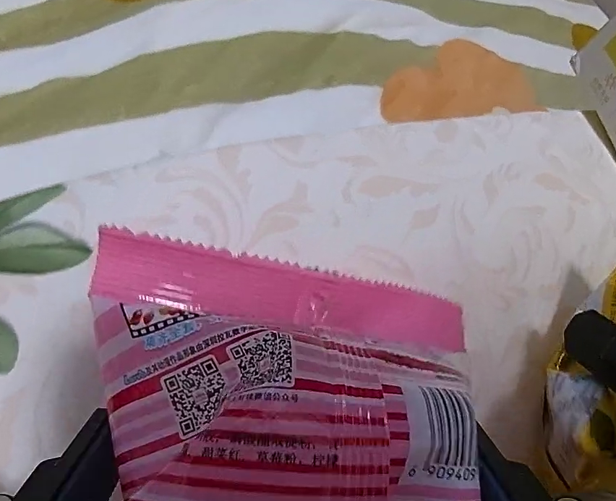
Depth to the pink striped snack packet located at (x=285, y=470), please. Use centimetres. Roughly 8.4 centimetres from the viewpoint.
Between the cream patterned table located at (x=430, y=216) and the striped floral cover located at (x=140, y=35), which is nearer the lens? I'd say the cream patterned table.
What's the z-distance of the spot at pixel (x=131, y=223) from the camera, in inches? Roughly 5.4 inches.
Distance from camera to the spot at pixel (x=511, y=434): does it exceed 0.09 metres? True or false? True.
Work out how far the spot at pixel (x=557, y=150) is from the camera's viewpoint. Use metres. That's 0.214 metres.
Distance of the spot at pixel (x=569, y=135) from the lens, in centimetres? Maybe 22.5 centimetres.
